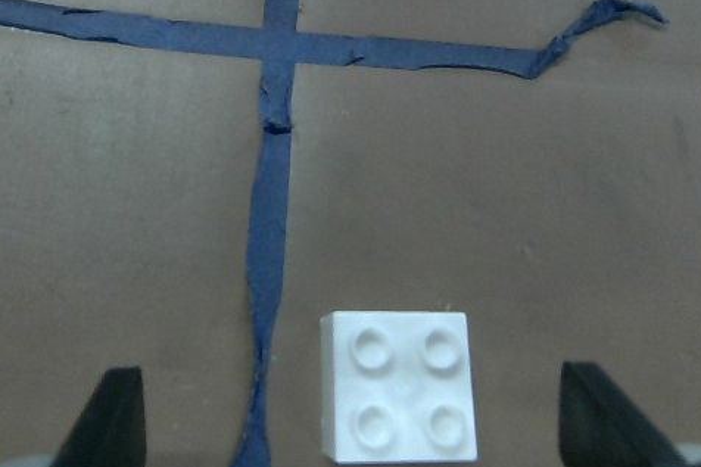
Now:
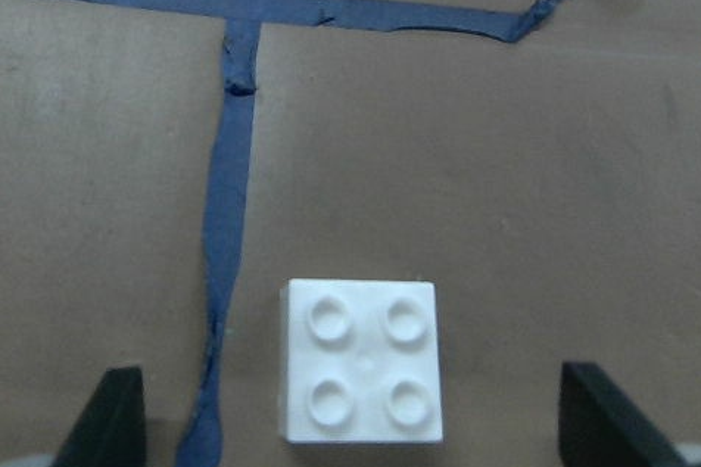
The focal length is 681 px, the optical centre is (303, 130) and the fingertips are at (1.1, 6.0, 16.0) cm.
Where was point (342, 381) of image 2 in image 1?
[385, 406]
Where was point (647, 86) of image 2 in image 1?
[659, 118]
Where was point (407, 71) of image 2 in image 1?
[433, 108]
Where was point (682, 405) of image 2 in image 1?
[693, 420]
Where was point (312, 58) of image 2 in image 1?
[344, 96]
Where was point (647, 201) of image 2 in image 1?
[660, 228]
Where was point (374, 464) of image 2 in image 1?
out of view
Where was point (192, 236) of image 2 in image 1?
[237, 269]
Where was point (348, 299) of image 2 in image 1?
[388, 330]
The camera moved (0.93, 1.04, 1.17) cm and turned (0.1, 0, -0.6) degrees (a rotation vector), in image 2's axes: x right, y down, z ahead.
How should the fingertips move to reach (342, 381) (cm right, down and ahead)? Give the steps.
Match in image 1: (385, 406)
Lens distortion: small
Corrected for the turn = (385, 406) rotated by (-0.1, 0, 0.6) degrees = (382, 408)
Disparity in x = 382 - 342 = 40 px
Pixels from centre = 382 - 303 = 79 px
Depth = (focal length · move right - pixels from centre · move ahead) / disparity = (681 · 0.93 - 79 · 1.17) / 40 = (633.33 - 92.43) / 40 = 540.9 / 40 = 13.5 cm
Right of the camera = (x - centre x) · depth / focal length = (342 - 303) · 13.5 / 681 = 0.8 cm
Down from the camera = (y - centre y) · depth / focal length = (381 - 130) · 13.5 / 681 = 5.0 cm
Offset = (right, down, depth) - fingertips = (0.8, 5.0, 13.5) - (1.1, 6.0, 16.0) = (-0.3, -1.0, -2.5) cm
Between the fingers? maybe
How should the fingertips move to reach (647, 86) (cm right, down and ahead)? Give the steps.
Match in image 1: (659, 118)
Lens distortion: small
Corrected for the turn = (659, 118) rotated by (-0.1, 0, 0.6) degrees = (659, 123)
Disparity in y = 123 - 86 = 37 px
Pixels from centre = 123 - 130 = -7 px
Depth = (focal length · move down - pixels from centre · move ahead) / disparity = (681 · 1.04 - (-7) · 1.17) / 37 = (708.24 - (-8.19)) / 37 = 716.43 / 37 = 19.4 cm
Right of the camera = (x - centre x) · depth / focal length = (647 - 303) · 19.4 / 681 = 9.8 cm
Down from the camera = (y - centre y) · depth / focal length = (86 - 130) · 19.4 / 681 = -1.3 cm
Offset = (right, down, depth) - fingertips = (9.8, -1.3, 19.4) - (1.1, 6.0, 16.0) = (8.7, -7.3, 3.4) cm
Between the fingers? no
